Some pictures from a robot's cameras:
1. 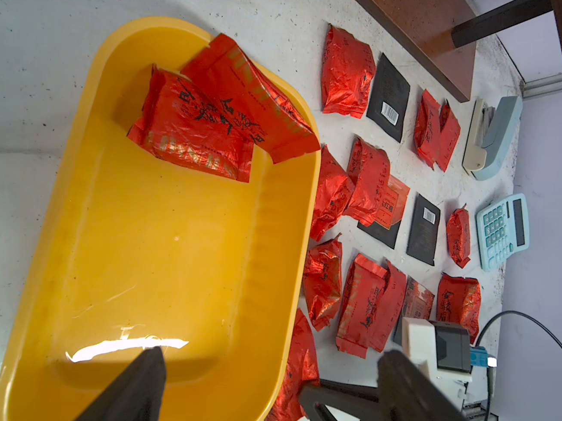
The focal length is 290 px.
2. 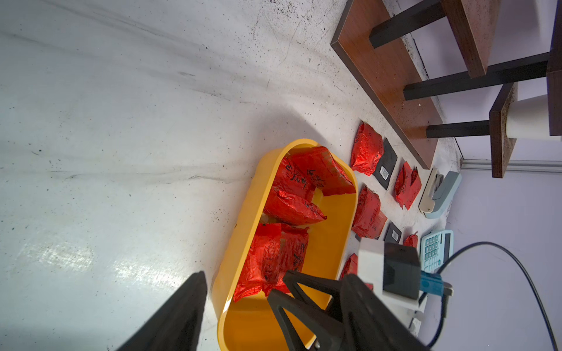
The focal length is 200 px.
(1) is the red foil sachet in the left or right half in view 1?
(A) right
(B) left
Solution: B
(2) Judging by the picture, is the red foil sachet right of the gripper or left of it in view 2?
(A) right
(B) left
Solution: A
